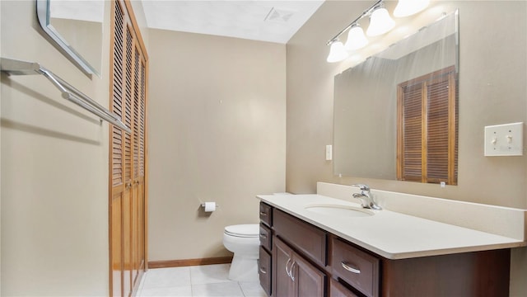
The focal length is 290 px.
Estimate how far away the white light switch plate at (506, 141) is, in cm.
99.3
